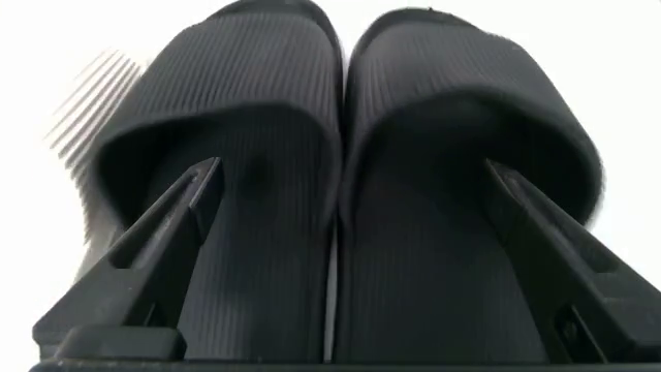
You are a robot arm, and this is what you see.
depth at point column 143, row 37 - 24 cm
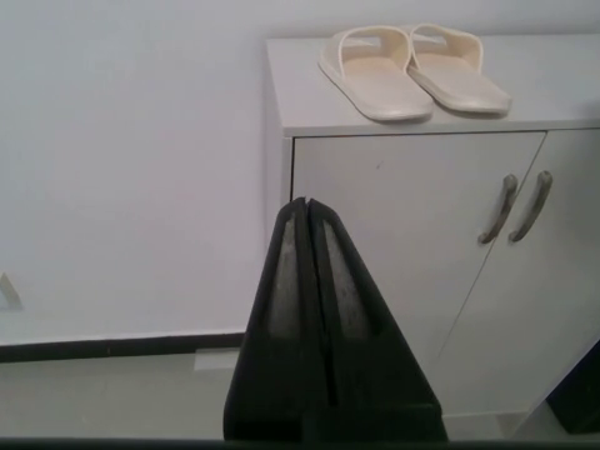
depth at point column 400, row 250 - 51 cm
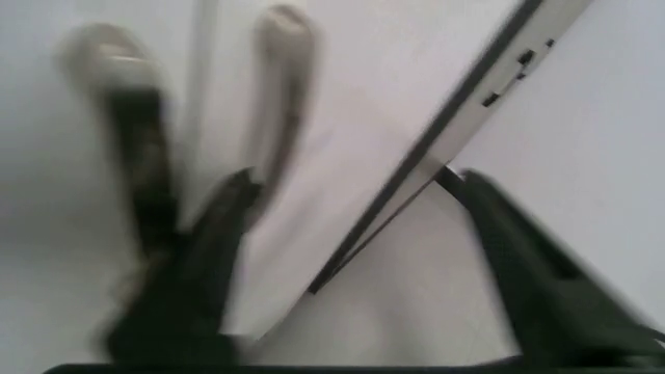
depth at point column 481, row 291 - 116 cm
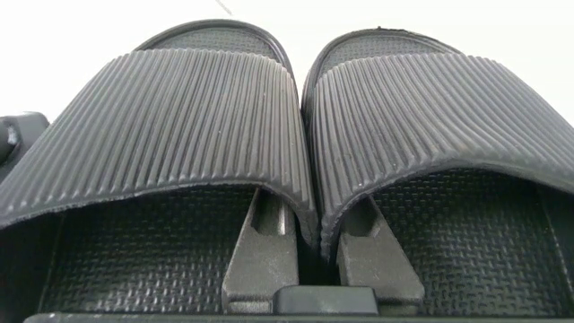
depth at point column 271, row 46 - 15 cm
